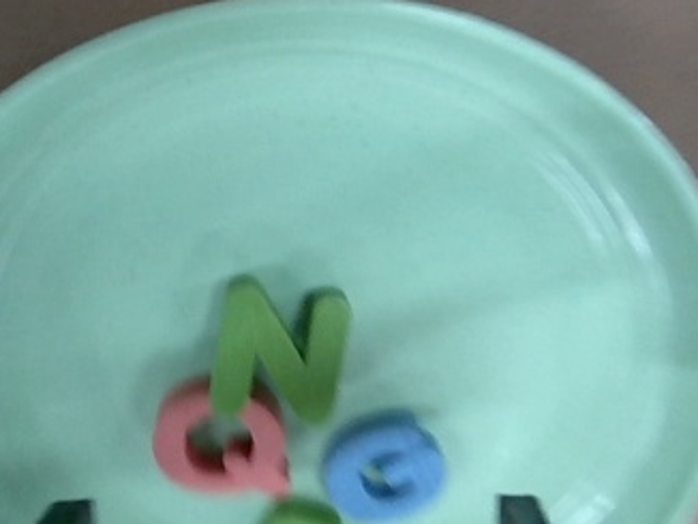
depth at the mint-green round plate at (48, 197) = 178 mm
the point at (155, 343) distance from lens = 200 mm
the point at (236, 358) distance from viewpoint = 196 mm
